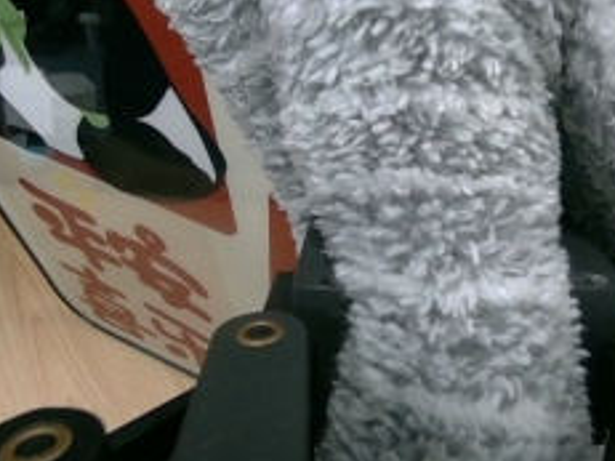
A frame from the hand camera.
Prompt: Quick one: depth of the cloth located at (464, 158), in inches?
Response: The depth is 2.7 in.

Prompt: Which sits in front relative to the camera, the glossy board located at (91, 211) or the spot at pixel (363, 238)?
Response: Going with the spot at pixel (363, 238).

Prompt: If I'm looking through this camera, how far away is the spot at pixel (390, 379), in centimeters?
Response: Maybe 7.2 cm.

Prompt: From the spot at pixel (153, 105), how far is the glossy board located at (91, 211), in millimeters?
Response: roughly 89 mm

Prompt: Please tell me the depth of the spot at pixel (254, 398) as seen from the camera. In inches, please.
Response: About 2.5 in from the camera.

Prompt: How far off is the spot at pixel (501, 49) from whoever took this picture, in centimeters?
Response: Roughly 6.7 cm.

